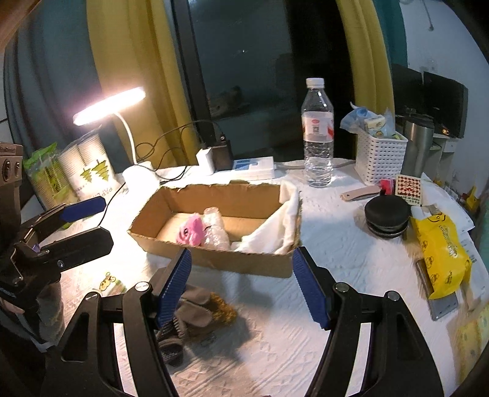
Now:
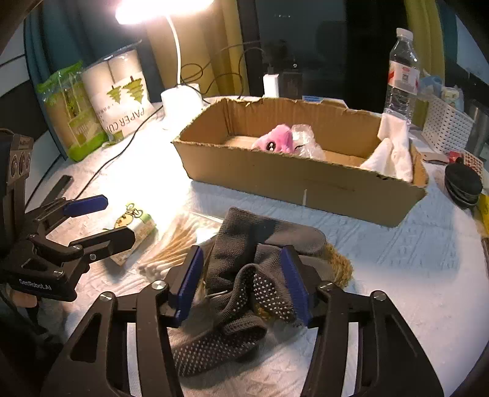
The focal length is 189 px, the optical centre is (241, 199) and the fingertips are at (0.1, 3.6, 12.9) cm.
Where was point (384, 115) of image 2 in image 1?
[283, 181]
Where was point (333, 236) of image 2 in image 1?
[233, 289]
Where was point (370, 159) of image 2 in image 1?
[252, 233]
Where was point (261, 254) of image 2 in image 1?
[179, 303]
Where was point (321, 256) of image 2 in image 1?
[209, 306]
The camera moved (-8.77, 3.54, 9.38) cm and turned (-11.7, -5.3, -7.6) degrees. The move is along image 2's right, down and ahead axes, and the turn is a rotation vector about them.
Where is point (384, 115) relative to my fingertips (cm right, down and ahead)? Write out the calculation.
In image 1: (283, 181)
Lens distortion: too large to triangulate
Estimated depth ≈ 17.0 cm
Right of the camera ≈ 18.3 cm
Down from the camera ≈ -10.7 cm
Offset = (right, down, depth) − fingertips = (18.3, -10.7, 17.0) − (0.1, 3.6, 12.9) = (18.2, -14.3, 4.1) cm
Between the fingers? no
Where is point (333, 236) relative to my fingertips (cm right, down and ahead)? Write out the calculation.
In image 1: (233, 289)
Lens distortion: too large to triangulate
Estimated depth ≈ 16.1 cm
Right of the camera ≈ 8.7 cm
Down from the camera ≈ 3.5 cm
Offset = (right, down, depth) − fingertips = (8.7, 3.5, 16.1) − (0.1, 3.6, 12.9) = (8.6, -0.1, 3.2) cm
Between the fingers? no
